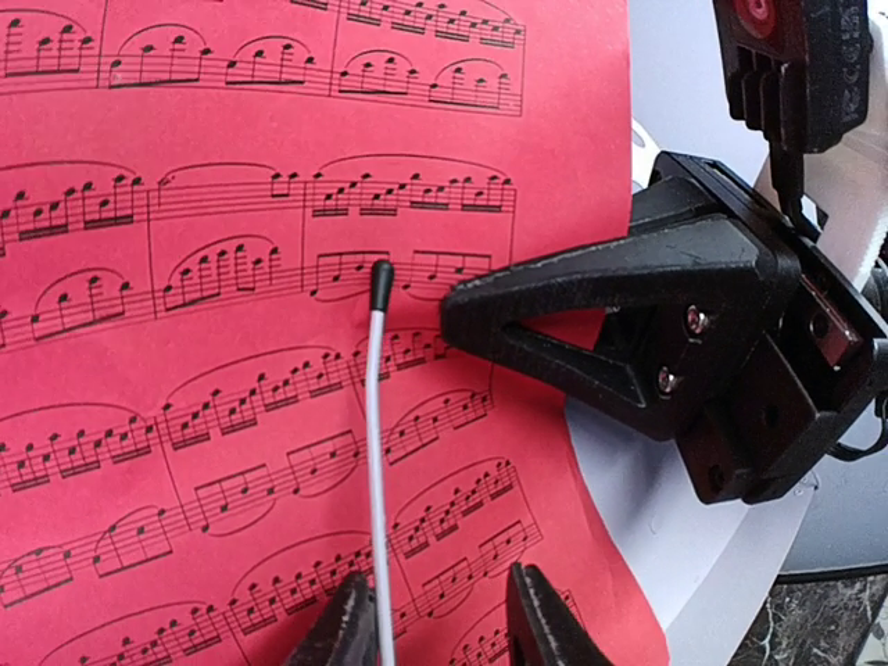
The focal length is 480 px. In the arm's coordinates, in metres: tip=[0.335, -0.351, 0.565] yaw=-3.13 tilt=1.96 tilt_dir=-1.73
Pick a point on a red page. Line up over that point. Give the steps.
Red page: pixel (214, 163)
Going straight down, the gripper lands at: (443, 587)
Error right in the picture ≈ -0.004 m
Error up in the picture ≈ -0.011 m, after correcting for the viewing angle (in raw pixels, the point is above the landing spot)
Picture right, in the arm's axes = (cos(yaw), sin(yaw)) = (cos(-3.13), sin(-3.13)) = (-1.000, -0.012)
Picture up, in the arm's axes = (-sin(yaw), cos(yaw)) = (0.012, -1.000)
Move = error right · picture right + error up · picture up = -0.004 · (-1.000, -0.012) + (-0.011) · (0.012, -1.000) = (0.004, 0.011) m
Target = tip + move = (0.335, -0.351) + (0.004, 0.011) = (0.339, -0.340) m
Length of the move = √(0.004² + 0.011²) = 0.012 m
Already lined up (within 0.02 m)? 0.012 < 0.02, so yes
